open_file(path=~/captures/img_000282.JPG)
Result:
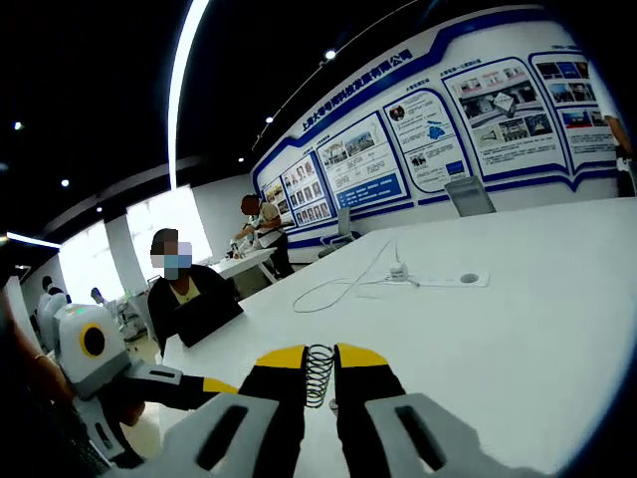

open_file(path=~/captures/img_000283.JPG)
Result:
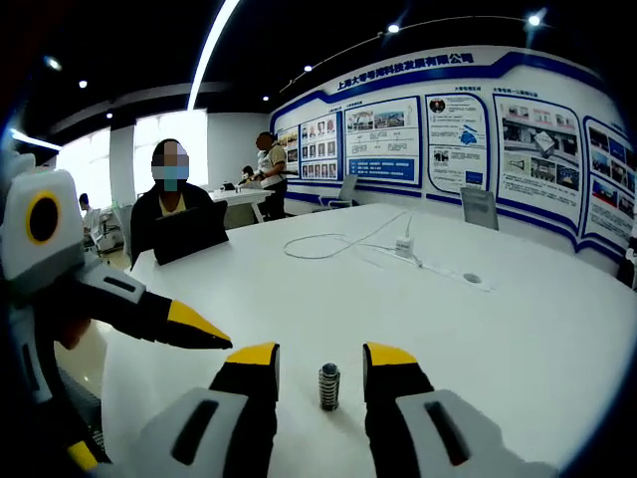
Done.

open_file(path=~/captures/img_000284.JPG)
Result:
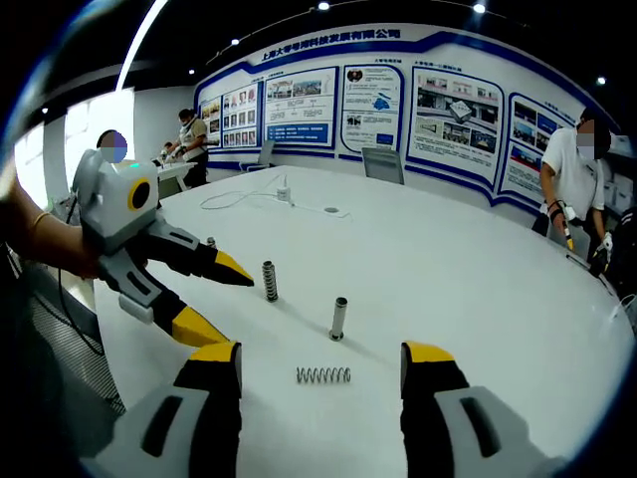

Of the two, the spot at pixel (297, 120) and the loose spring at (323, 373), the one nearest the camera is the loose spring at (323, 373).
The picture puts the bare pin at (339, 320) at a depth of 20 cm.
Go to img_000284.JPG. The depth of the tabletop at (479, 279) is 32 cm.
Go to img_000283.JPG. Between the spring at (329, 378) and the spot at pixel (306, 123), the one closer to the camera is the spring at (329, 378).
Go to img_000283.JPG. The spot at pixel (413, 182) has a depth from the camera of 211 cm.
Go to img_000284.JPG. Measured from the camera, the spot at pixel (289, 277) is 32 cm away.
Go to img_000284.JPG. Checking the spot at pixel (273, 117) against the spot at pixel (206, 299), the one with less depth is the spot at pixel (206, 299).
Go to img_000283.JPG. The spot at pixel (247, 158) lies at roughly 417 cm from the camera.
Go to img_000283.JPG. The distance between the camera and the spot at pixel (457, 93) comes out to 132 cm.
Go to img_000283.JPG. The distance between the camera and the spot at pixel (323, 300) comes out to 31 cm.
